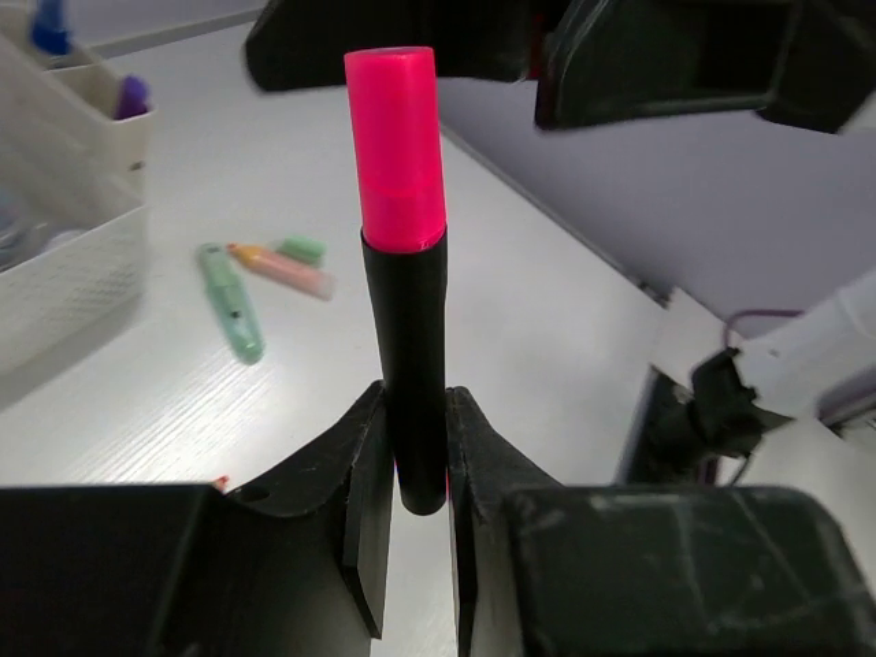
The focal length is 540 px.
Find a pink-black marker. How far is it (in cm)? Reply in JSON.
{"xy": [390, 81], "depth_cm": 8.2}
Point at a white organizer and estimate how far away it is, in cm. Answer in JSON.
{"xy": [65, 156], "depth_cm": 37.8}
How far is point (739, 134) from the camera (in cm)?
64.8
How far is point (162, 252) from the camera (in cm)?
46.7
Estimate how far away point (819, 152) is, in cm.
62.0
